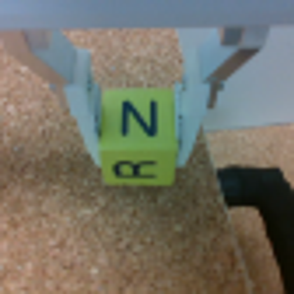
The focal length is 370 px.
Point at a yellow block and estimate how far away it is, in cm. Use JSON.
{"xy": [138, 141], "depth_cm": 17.4}
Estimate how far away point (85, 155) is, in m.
0.220
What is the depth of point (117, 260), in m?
0.184
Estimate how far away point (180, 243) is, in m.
0.190
